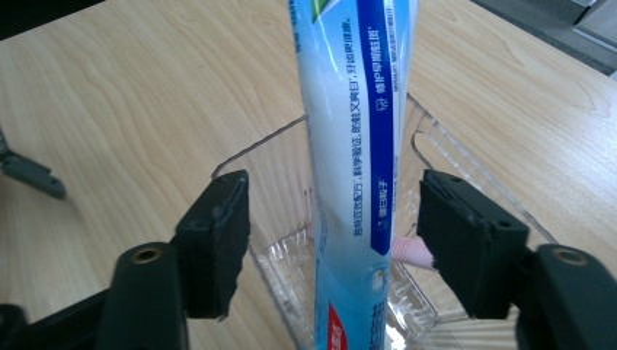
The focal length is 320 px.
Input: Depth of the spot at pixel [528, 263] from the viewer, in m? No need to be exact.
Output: ~0.07 meters
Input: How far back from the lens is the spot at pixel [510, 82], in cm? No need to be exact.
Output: ~29 centimeters
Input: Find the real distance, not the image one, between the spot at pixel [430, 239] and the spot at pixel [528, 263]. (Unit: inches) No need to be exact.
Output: ~1 inch
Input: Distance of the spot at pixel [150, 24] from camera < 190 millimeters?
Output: No
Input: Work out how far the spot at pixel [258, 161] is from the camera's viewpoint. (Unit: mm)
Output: ~151 millimeters
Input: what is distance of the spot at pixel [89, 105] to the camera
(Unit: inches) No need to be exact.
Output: ~12 inches
